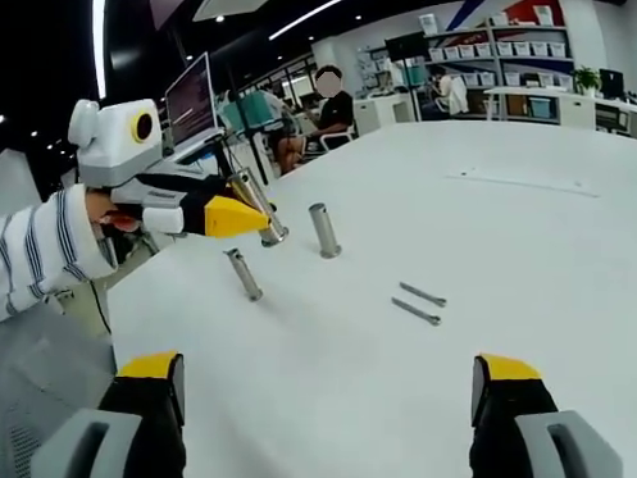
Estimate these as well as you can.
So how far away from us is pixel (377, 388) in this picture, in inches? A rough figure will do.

Depth: 6 inches.

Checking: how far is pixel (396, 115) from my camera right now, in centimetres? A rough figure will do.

Roughly 365 centimetres from the viewpoint.

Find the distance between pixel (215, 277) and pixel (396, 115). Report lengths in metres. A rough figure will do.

About 4.01 metres apart.

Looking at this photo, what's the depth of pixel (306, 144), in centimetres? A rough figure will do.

About 225 centimetres from the camera.

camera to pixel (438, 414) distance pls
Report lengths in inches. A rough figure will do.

Somewhere near 5 inches.

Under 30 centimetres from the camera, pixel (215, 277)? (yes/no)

No

